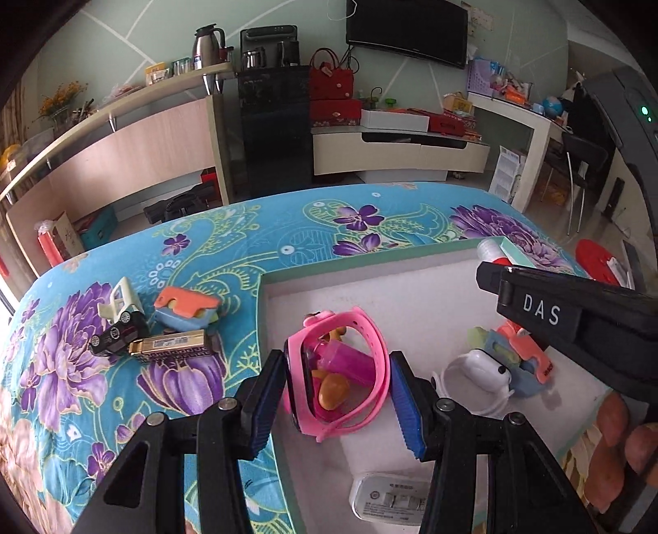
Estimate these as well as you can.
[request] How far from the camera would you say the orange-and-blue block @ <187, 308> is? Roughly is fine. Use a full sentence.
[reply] In camera coordinates, the orange-and-blue block @ <187, 308> has a depth of 20 cm.
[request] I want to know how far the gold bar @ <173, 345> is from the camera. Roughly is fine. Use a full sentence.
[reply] The gold bar @ <173, 345> lies at roughly 18 cm from the camera.
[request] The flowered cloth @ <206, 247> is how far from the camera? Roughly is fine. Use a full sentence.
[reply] Relative to the camera, the flowered cloth @ <206, 247> sits at a depth of 28 cm.
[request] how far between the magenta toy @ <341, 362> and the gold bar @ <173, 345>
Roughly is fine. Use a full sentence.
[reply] distance from the magenta toy @ <341, 362> to the gold bar @ <173, 345> is roughly 14 cm
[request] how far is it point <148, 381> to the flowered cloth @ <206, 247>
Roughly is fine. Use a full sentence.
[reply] Taking depth into account, point <148, 381> and the flowered cloth @ <206, 247> are 18 cm apart.
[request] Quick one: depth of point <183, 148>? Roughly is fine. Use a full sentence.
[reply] The z-distance from the camera to point <183, 148> is 101 cm.
